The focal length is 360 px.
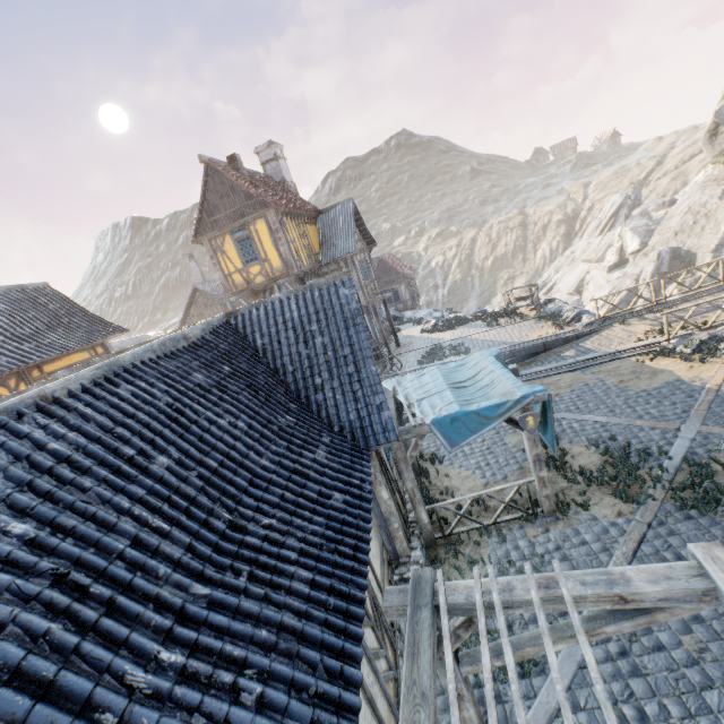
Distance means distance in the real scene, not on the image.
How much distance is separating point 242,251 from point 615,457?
16751 mm

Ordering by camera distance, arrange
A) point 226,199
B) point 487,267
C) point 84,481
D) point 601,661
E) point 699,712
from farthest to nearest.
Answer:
point 487,267, point 226,199, point 601,661, point 699,712, point 84,481

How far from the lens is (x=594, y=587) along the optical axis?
11.5 ft

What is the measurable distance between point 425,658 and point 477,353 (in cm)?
784

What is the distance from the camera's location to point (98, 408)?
13.3 feet

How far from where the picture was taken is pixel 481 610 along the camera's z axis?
3572 mm

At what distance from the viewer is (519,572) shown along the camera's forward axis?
22.8ft

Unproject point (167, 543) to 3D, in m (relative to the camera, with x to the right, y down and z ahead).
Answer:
(-1.76, 1.65, 3.29)

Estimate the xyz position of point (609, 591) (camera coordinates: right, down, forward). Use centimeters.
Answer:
(234, 217, 343)

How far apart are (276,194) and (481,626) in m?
20.0

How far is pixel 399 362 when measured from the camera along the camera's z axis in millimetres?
20156

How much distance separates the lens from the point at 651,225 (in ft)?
122

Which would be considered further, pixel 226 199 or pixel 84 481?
pixel 226 199

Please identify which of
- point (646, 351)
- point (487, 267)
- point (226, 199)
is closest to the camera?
point (646, 351)

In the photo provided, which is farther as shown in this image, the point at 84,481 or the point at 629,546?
the point at 629,546

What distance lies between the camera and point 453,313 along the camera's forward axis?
27969mm

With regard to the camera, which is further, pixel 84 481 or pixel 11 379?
pixel 11 379

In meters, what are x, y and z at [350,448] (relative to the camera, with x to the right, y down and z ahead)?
(-0.21, 1.53, 6.39)

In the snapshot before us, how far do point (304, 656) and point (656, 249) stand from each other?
42.6m

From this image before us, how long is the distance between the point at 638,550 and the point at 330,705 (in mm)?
6756

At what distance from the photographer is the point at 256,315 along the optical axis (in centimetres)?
822

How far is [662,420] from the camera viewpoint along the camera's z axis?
9.79m

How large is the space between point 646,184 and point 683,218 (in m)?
28.0
